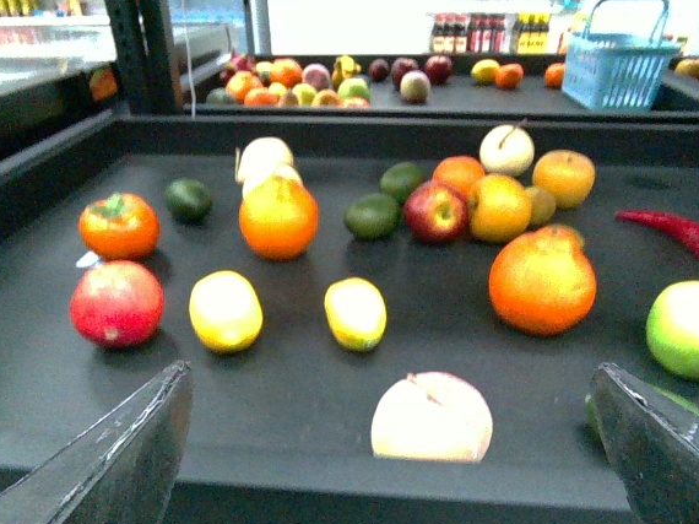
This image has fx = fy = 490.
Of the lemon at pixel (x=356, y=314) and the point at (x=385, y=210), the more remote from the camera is the point at (x=385, y=210).
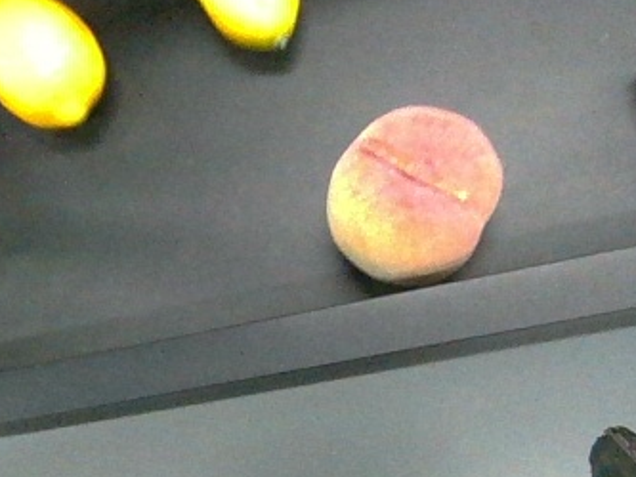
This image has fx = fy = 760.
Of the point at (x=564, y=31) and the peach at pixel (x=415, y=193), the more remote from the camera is the point at (x=564, y=31).
